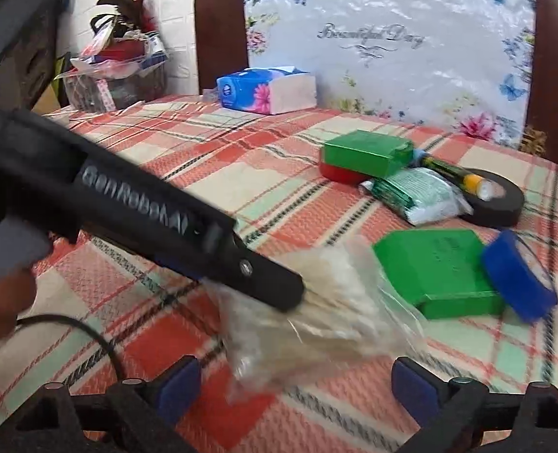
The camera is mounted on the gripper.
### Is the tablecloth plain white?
No, it's plaid.

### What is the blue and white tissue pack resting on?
It is resting on the table covered with a checked cloth.

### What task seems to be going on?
A gripper seems to be picking up or placing a clear plastic packet on a table.

### How far off is the blurred bag located at x=319, y=304 from whoever took this picture in metres? Round it. Answer in JSON.
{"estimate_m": 0.15}

